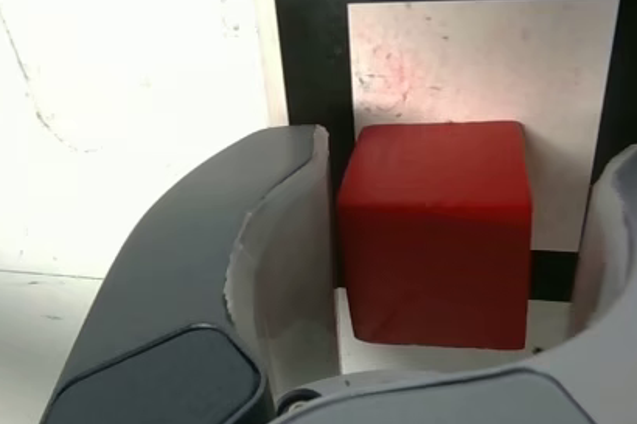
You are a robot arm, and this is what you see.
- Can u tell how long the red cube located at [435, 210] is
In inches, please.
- 2.1 in
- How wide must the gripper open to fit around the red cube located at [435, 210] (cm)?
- 3.9 cm
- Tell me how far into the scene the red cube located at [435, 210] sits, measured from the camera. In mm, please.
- 123 mm
